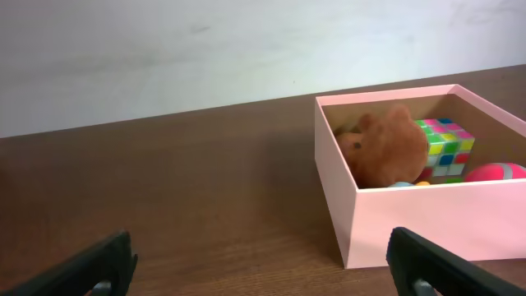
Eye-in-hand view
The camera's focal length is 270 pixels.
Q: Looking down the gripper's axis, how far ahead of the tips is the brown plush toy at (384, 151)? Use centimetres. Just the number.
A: 19.3
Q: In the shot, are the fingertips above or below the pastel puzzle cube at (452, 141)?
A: below
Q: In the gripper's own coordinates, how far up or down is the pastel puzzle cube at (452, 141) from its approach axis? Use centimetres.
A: down 6.0
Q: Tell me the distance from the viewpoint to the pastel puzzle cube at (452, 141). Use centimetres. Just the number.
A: 31.9
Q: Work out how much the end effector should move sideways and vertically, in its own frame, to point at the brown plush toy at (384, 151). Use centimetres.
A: right 13.4, down 6.1
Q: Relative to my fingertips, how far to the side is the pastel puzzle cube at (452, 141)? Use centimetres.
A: right 22.8
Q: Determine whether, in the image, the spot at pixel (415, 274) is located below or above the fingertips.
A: below
